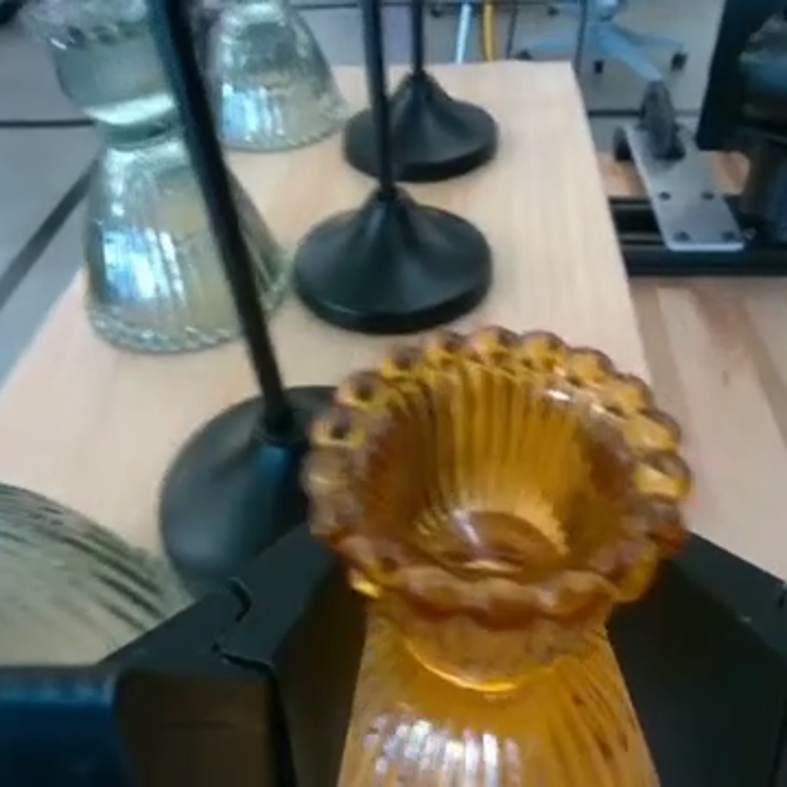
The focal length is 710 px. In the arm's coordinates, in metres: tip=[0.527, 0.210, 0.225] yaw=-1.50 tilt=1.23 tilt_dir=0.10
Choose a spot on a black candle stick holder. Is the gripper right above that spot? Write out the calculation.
Black candle stick holder: at (440, 127)
Spot straight below the gripper: (485, 523)
Error right in the picture: about -0.003 m
Error up in the picture: about 0.228 m
Picture right, in the arm's axes = (cos(yaw), sin(yaw)) = (cos(-1.50), sin(-1.50)) = (0.071, -0.997)
Picture up, in the arm's axes = (-sin(yaw), cos(yaw)) = (0.997, 0.071)
Move = error right * picture right + error up * picture up = -0.003 * (0.071, -0.997) + 0.228 * (0.997, 0.071) = (0.227, 0.019) m
New position = tip + move = (0.527, 0.210) + (0.227, 0.019) = (0.754, 0.229) m
Distance to move = sqrt(0.227^2 + 0.019^2) = 0.228 m
Lined up (within 0.02 m)? 0.228 >= 0.02, so no
